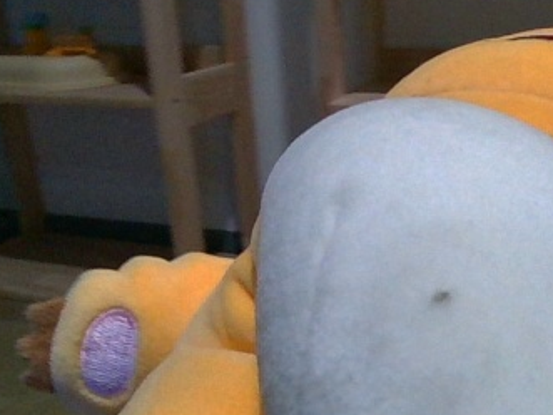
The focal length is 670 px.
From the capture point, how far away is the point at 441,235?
0.219 feet

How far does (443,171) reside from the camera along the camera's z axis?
7.1 cm

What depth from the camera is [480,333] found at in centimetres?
6.3

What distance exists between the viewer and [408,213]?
0.226ft

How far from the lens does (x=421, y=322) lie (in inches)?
2.54
